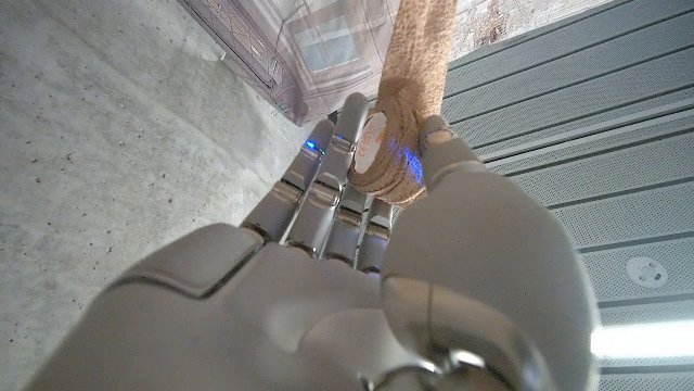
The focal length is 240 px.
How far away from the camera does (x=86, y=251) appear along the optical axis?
16.67 inches

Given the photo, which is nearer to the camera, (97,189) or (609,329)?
(97,189)

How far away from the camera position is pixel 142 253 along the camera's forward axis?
19.83 inches

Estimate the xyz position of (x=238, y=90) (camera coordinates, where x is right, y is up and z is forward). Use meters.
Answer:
(-0.426, 0.393, 0.905)

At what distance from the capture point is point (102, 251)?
444 millimetres

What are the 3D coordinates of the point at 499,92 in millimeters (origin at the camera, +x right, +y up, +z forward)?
(896, 621, 1461)

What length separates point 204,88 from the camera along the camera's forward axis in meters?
0.75

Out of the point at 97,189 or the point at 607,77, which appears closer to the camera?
the point at 97,189

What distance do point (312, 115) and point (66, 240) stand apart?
723 mm

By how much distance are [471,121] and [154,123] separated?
152.7 centimetres

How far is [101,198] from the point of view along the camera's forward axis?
0.46m

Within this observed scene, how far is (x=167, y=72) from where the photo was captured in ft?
2.11

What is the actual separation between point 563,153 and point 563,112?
23.4 centimetres

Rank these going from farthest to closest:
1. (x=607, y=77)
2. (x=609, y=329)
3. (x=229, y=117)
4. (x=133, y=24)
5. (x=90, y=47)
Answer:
(x=607, y=77) → (x=609, y=329) → (x=229, y=117) → (x=133, y=24) → (x=90, y=47)

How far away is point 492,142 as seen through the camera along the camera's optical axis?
4.512 ft

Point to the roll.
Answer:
(396,163)

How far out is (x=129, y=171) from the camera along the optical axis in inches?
20.14

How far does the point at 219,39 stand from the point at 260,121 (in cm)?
33.7
